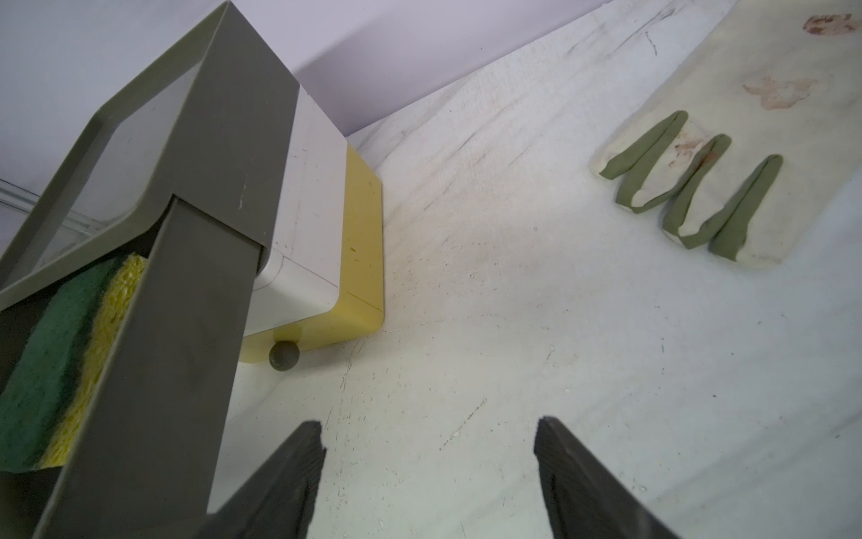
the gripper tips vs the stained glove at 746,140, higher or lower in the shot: lower
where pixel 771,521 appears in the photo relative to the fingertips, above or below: below
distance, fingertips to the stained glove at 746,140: 0.32 m
